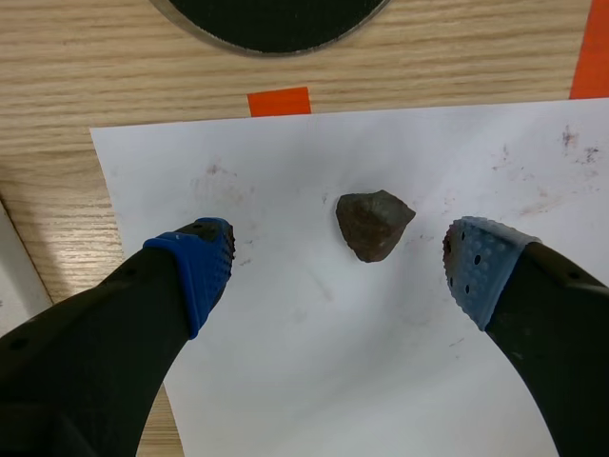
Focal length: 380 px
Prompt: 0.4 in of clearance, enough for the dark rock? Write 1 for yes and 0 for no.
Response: 0

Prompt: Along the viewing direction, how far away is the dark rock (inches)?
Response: The dark rock sits about 4.8 in away.

